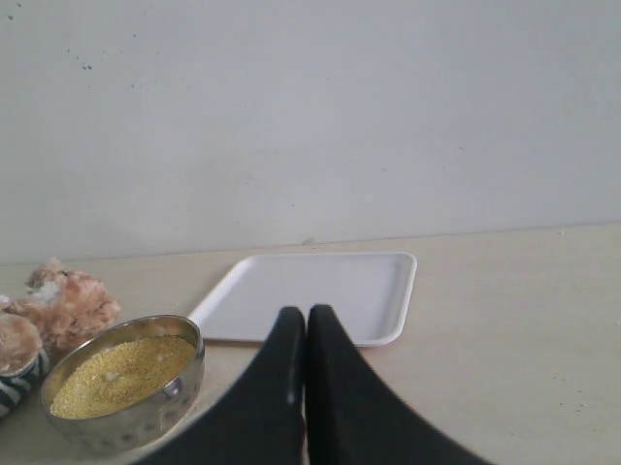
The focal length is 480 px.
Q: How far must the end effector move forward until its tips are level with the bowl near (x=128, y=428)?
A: 19.5 cm
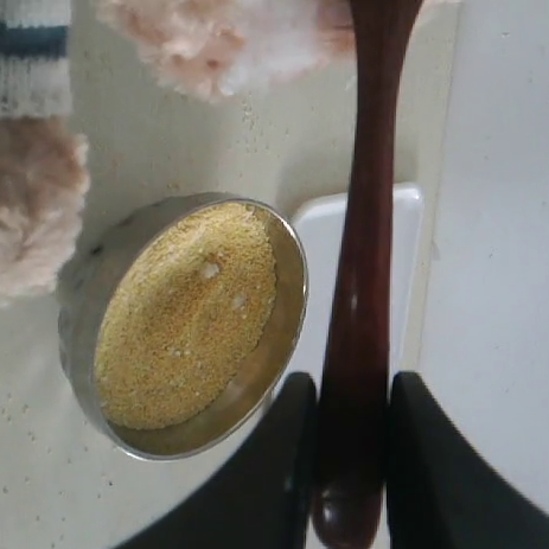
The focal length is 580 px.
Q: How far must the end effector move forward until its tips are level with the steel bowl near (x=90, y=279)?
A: 13.8 cm
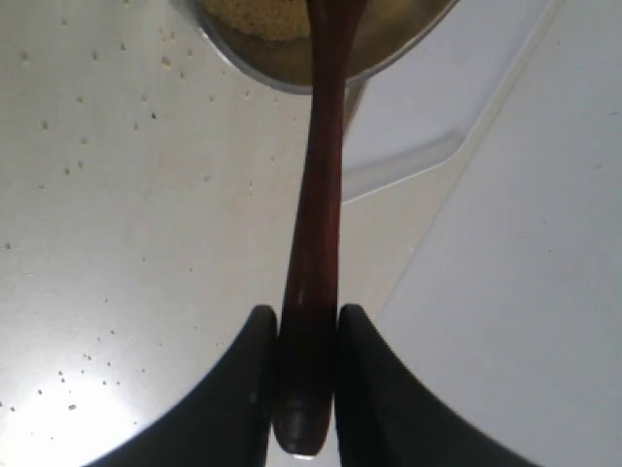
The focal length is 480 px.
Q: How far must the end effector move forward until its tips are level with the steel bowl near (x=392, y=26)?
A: 8.6 cm
